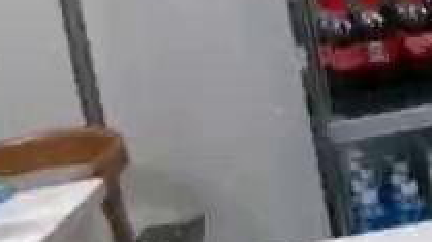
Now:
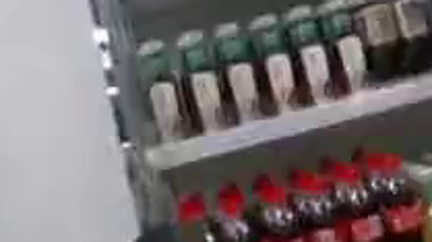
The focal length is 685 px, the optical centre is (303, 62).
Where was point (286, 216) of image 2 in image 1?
[419, 11]
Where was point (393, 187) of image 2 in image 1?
out of view
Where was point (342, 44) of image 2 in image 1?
out of view
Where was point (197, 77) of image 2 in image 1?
out of view
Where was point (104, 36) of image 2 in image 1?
out of view
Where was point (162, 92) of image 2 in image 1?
out of view
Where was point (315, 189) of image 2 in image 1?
out of view
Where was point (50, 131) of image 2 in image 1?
out of view
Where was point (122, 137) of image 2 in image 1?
out of view
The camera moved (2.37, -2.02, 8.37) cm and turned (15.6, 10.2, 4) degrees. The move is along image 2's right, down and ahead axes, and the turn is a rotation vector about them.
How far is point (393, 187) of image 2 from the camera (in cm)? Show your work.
Same point in image 1: out of view, so can't triangulate
Depth by eye ≈ 125.5 cm
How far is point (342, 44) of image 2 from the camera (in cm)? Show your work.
Same point in image 1: out of view, so can't triangulate
Depth by eye ≈ 128.8 cm
